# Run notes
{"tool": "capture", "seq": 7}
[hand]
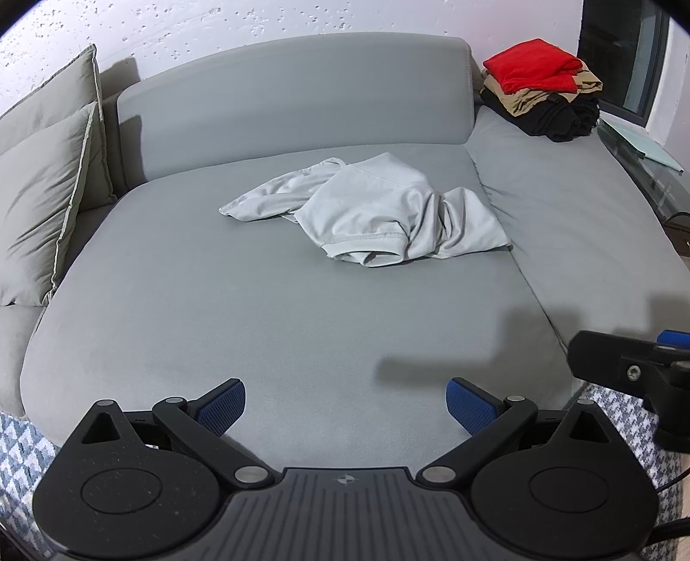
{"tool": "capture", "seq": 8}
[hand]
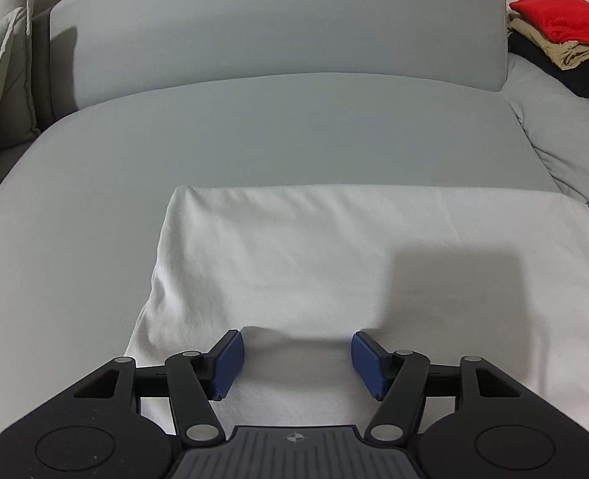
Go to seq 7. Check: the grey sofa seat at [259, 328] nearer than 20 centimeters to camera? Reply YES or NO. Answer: NO
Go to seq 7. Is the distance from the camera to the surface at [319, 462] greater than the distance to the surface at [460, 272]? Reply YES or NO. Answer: NO
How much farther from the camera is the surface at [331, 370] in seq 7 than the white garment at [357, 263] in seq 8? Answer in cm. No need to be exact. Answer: 10
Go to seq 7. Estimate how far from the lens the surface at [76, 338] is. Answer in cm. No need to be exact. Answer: 35
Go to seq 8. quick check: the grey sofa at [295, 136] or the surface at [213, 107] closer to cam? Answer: grey sofa at [295, 136]
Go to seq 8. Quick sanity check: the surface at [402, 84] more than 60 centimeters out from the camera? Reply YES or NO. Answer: NO
